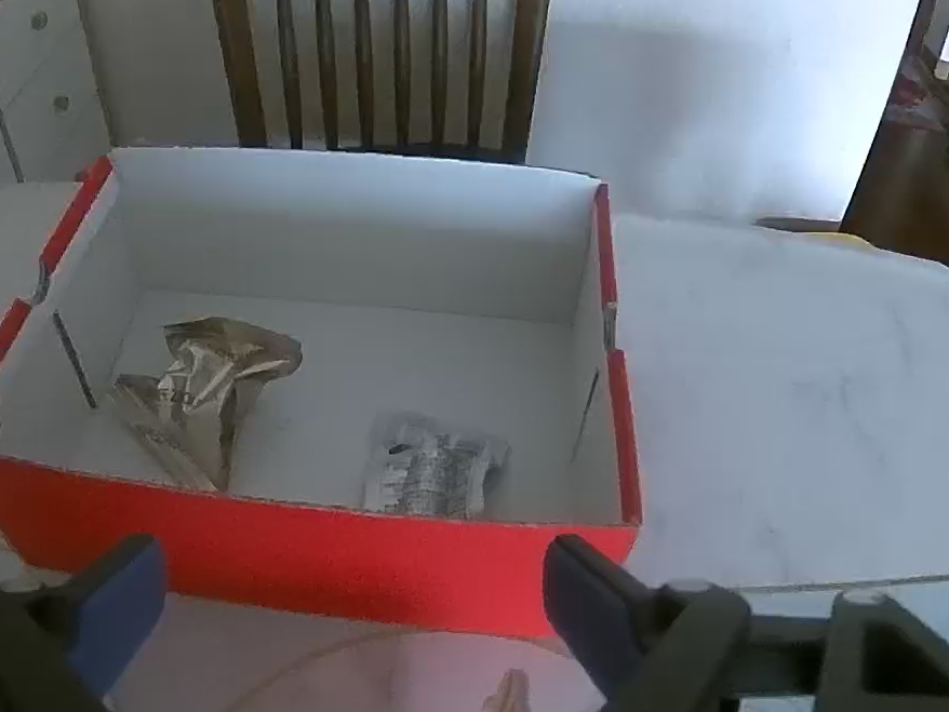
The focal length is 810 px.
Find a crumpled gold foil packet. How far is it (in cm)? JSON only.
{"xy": [204, 395], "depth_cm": 40.6}
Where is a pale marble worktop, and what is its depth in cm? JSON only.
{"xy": [810, 401], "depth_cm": 43.5}
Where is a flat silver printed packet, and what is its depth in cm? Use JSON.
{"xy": [431, 477], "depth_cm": 39.2}
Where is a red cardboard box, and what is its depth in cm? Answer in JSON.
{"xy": [334, 574], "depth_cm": 31.9}
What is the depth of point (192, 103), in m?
1.240
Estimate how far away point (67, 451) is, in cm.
41.7
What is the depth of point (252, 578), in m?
0.338
